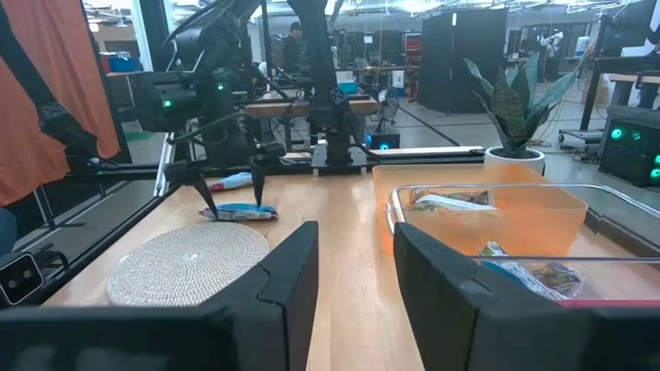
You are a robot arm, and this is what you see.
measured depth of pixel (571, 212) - 39 cm
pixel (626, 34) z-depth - 295 cm
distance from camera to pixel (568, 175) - 246 cm
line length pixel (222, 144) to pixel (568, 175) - 276 cm
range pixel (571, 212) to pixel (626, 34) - 374 cm
